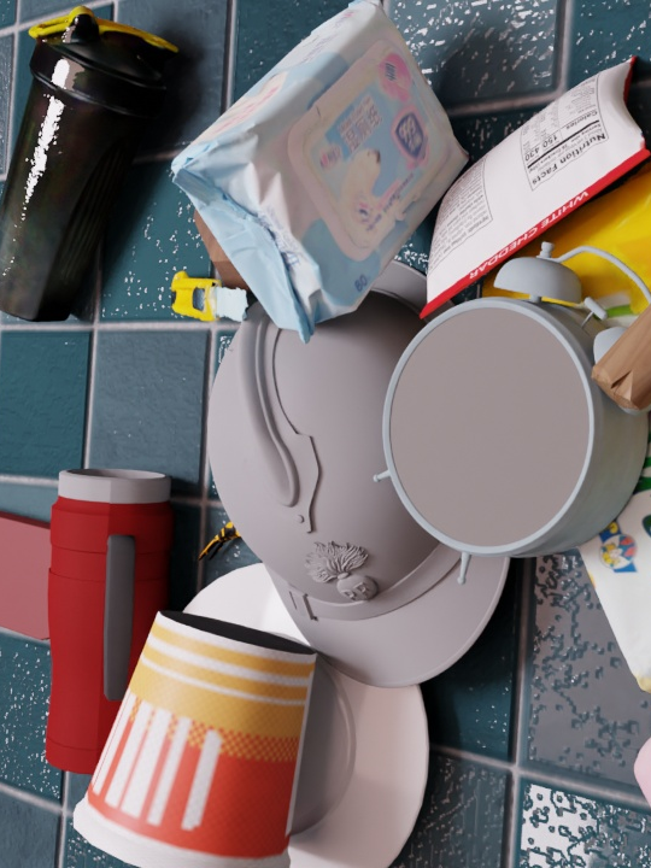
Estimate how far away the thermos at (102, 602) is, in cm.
75.5
